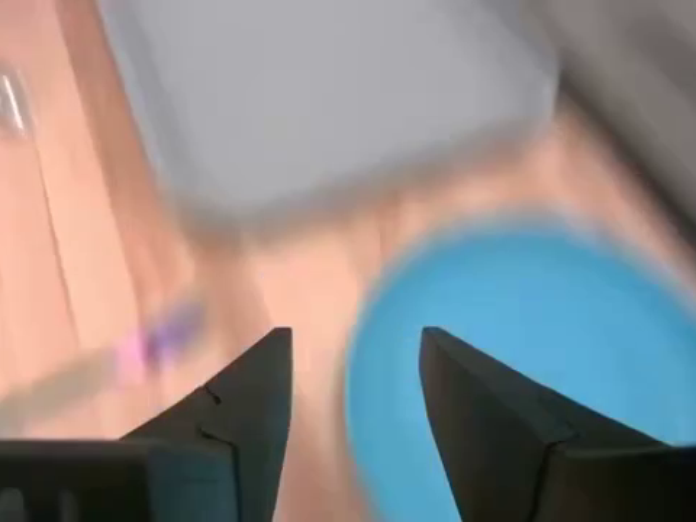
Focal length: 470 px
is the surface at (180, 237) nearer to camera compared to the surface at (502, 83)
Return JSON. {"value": true}
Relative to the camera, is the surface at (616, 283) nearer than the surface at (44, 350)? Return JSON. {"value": false}
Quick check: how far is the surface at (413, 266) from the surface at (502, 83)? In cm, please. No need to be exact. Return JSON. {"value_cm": 19}
